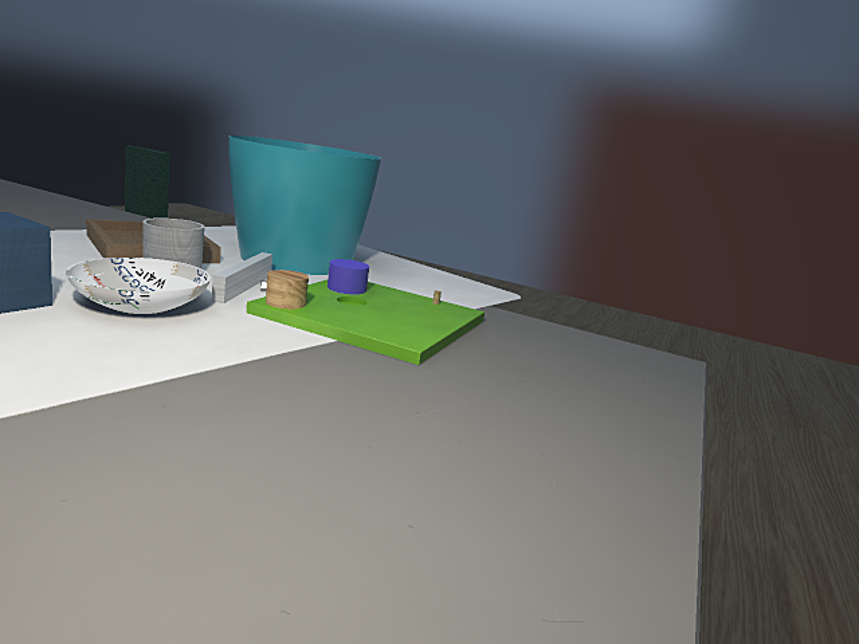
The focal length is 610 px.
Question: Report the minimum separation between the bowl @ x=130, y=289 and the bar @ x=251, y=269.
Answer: about 0.7 centimeters

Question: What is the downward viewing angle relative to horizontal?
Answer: about 17°

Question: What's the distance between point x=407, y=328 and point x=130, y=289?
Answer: about 23.9 centimeters

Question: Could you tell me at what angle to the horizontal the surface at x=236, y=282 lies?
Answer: about 90°

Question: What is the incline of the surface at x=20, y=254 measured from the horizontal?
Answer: about 90°

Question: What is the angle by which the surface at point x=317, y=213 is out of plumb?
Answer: about 9°

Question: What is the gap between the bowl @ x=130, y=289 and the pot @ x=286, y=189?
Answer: about 13.2 centimeters

